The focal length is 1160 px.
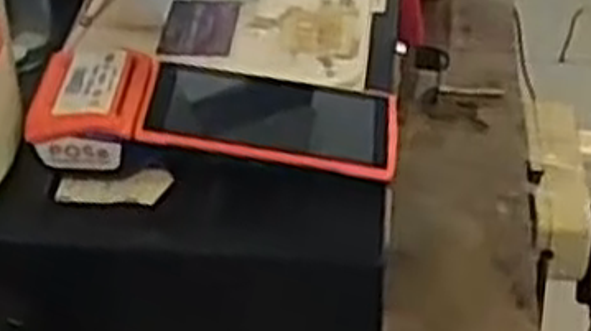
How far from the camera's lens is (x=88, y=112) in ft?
2.186

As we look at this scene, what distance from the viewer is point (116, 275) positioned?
68.0 cm

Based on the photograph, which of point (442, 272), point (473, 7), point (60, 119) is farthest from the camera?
point (473, 7)

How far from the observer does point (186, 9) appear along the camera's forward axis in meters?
0.802

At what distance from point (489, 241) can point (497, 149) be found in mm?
98

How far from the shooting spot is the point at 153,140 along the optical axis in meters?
0.669

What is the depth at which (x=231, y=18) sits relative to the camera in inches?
31.39

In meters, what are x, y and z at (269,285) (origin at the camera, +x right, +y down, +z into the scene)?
(-0.015, 0.068, 0.665)

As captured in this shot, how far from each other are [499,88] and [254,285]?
0.335 meters

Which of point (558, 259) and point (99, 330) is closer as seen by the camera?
point (99, 330)

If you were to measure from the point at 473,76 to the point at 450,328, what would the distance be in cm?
24.7

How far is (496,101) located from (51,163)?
1.237 feet

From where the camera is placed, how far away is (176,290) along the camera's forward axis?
0.682m

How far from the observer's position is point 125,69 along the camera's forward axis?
70.4cm

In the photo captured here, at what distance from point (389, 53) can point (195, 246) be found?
254 millimetres

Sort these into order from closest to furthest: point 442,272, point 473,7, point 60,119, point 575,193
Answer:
point 60,119
point 442,272
point 575,193
point 473,7

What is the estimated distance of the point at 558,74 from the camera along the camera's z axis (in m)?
2.500

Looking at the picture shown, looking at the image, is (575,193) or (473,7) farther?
(473,7)

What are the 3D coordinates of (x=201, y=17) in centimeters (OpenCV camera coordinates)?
(-6.4, -10.2, 79.5)

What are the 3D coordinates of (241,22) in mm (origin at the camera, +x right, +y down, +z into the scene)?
(-38, -99, 803)

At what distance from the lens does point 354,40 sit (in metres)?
0.776

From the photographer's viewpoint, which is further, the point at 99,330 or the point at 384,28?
the point at 384,28

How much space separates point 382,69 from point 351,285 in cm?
22.2
